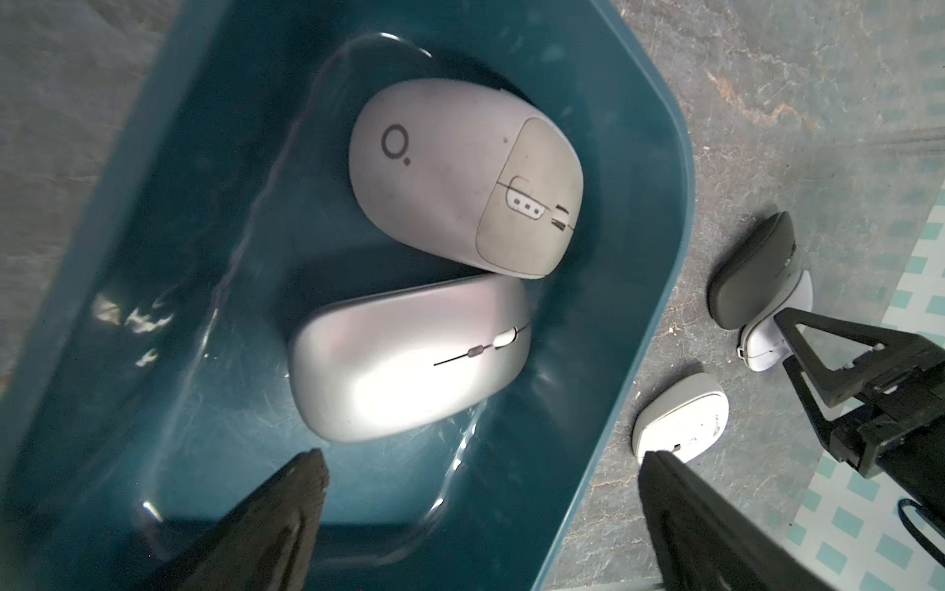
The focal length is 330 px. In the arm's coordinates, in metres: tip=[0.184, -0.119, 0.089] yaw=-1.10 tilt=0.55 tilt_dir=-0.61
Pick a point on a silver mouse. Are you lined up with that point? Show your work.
Silver mouse: at (398, 358)
Spot straight below the gripper: (421, 391)
Gap right in the image ≈ -0.008 m
Gap up in the image ≈ 0.015 m
Image right, in the arm's axes = (cos(yaw), sin(yaw)) = (cos(-1.10), sin(-1.10)) = (0.454, -0.891)
Image up, in the arm's axes = (-sin(yaw), cos(yaw)) = (0.891, 0.454)
Move = gap right × image right + gap up × image up = -0.008 × (0.454, -0.891) + 0.015 × (0.891, 0.454) = (0.010, 0.014) m
New position = tip + move = (0.184, -0.119) + (0.010, 0.014) = (0.194, -0.105) m
Length of the move = √(0.010² + 0.014²) = 0.017 m
Lined up (within 0.02 m)? 0.017 < 0.02, so yes
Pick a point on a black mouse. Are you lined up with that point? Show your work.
Black mouse: at (749, 279)
Spot straight below the gripper: (421, 391)
Gap right in the image ≈ 0.274 m
Gap up in the image ≈ 0.015 m
Image right, in the arm's axes = (cos(yaw), sin(yaw)) = (cos(-1.10), sin(-1.10)) = (0.454, -0.891)
Image up, in the arm's axes = (-sin(yaw), cos(yaw)) = (0.891, 0.454)
Move = gap right × image right + gap up × image up = 0.274 × (0.454, -0.891) + 0.015 × (0.891, 0.454) = (0.138, -0.237) m
New position = tip + move = (0.184, -0.119) + (0.138, -0.237) = (0.322, -0.356) m
Length of the move = √(0.138² + (-0.237)²) = 0.274 m
Lined up (within 0.02 m)? 0.274 ≥ 0.02, so no
